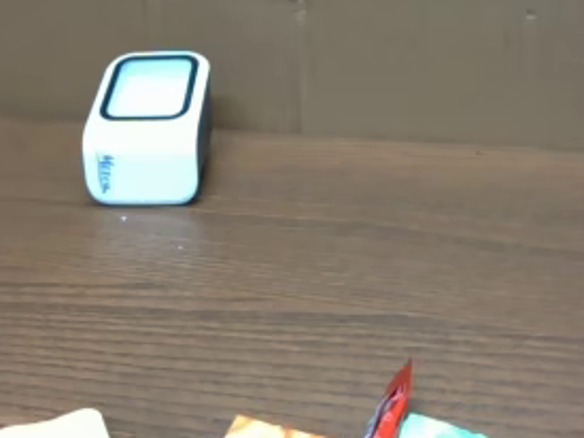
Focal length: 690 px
The surface at (x=266, y=436) and the surface at (x=124, y=234): how much farther off is the second one, in cm? 19.4cm
The surface at (x=170, y=200) and the surface at (x=217, y=58): how much farther off is the second one, in cm? 10.5cm
The surface at (x=15, y=432) and the surface at (x=139, y=256): how much farther off is the second one, in cm? 15.0cm
What distance is there between the surface at (x=15, y=432) and the surface at (x=139, y=256), in cm? 16.8cm
